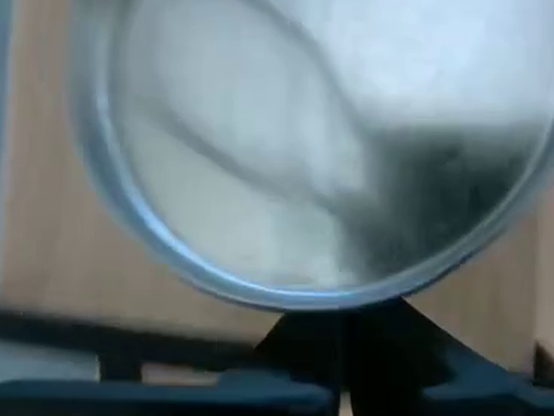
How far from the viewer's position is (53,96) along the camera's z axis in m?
0.190

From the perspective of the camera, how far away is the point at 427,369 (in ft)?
0.203

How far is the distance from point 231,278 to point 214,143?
31 millimetres

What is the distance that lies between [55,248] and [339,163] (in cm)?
13.0

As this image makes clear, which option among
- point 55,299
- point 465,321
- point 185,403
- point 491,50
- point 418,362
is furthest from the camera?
point 55,299

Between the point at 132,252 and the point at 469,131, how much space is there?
4.94 inches

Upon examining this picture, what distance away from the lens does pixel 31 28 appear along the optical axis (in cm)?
19.3

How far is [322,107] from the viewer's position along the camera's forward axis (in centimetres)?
10.8

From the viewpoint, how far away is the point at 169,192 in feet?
0.369

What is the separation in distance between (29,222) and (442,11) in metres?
0.165

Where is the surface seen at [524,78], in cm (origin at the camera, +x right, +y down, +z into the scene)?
(5.1, -2.7, 9.8)

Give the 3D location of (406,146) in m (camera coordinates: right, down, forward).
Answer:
(0.027, -0.013, 0.102)

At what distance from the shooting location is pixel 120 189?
11.3 centimetres

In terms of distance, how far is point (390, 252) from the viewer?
0.098 metres

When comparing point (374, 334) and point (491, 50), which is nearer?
point (374, 334)

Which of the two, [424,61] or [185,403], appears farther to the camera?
[424,61]

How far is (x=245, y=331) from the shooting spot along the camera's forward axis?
0.164 metres

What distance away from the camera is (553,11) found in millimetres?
98

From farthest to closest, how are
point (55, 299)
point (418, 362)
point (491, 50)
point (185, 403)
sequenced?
point (55, 299) > point (491, 50) > point (418, 362) > point (185, 403)

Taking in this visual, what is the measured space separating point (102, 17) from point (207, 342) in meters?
0.088

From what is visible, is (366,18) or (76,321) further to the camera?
(76,321)

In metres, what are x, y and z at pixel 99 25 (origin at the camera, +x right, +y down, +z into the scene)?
(-0.042, -0.044, 0.117)

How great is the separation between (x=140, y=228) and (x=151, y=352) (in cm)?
4.9
